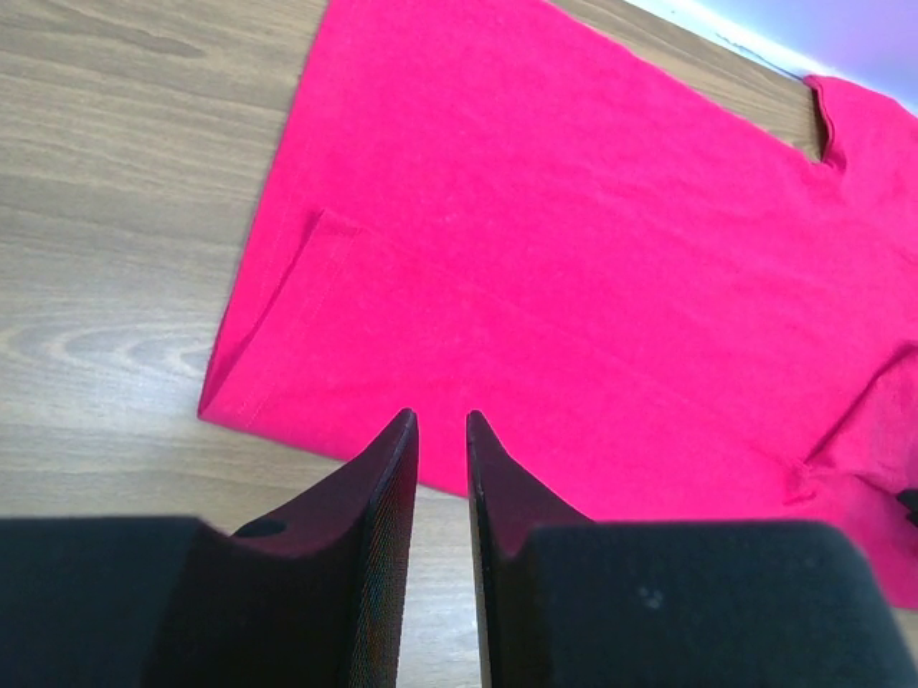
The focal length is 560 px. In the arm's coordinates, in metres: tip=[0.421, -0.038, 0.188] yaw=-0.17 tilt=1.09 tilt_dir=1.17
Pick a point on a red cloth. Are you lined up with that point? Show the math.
Red cloth: at (560, 247)
Where the gripper would land if lowered vertically: (327, 433)
Gap right in the image ≈ 0.147 m
Gap up in the image ≈ 0.123 m
Image right, in the arm's axes = (cos(yaw), sin(yaw)) = (cos(-0.17), sin(-0.17)) = (0.986, -0.169)
Image up, in the arm's axes = (-sin(yaw), cos(yaw)) = (0.169, 0.986)
Move = gap right × image right + gap up × image up = 0.147 × (0.986, -0.169) + 0.123 × (0.169, 0.986) = (0.166, 0.096) m
New position = tip + move = (0.421, -0.038) + (0.166, 0.096) = (0.587, 0.058) m
Length of the move = √(0.166² + 0.096²) = 0.192 m
Lined up (within 0.02 m)? 0.192 ≥ 0.02, so no
